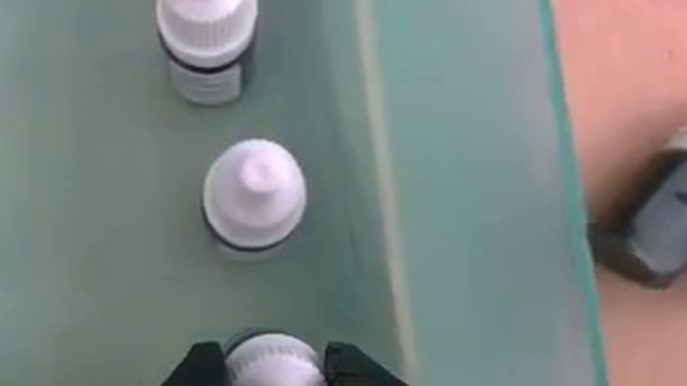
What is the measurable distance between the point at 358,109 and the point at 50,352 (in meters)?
0.085

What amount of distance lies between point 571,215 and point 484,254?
0.83 inches

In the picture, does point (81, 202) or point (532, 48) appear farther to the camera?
point (532, 48)

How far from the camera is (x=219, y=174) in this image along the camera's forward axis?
0.112 meters

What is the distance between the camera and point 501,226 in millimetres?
161

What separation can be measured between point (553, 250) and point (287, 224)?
70 mm

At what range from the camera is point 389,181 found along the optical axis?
0.158 meters

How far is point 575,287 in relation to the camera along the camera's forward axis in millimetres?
161

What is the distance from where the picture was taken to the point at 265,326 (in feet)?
0.486

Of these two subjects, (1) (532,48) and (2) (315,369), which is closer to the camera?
(2) (315,369)

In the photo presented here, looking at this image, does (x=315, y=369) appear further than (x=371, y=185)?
No

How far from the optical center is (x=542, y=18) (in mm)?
171

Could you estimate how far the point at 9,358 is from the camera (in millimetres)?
138

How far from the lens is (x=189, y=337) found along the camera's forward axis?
0.145 m

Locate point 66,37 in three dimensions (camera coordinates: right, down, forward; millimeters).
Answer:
(-62, -35, 152)

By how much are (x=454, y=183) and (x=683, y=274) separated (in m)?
0.053

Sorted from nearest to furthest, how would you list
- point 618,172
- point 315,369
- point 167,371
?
point 315,369 < point 167,371 < point 618,172

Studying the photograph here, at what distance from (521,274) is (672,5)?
7.1 cm

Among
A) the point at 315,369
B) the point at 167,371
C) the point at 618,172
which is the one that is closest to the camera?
the point at 315,369

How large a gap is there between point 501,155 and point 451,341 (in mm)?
42

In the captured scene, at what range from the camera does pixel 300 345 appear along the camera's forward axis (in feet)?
0.347

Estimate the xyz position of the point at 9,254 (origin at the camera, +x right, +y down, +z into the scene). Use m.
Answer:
(-0.072, 0.013, 0.142)

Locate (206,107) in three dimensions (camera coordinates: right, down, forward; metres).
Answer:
(-0.030, -0.019, 0.155)
